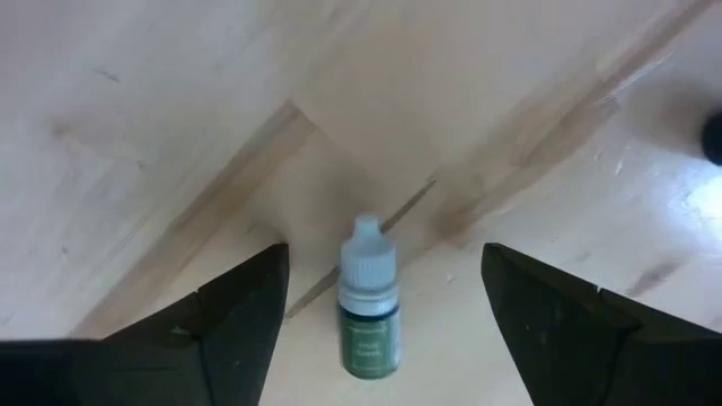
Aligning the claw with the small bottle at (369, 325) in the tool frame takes 8 mm left and 13 mm down.
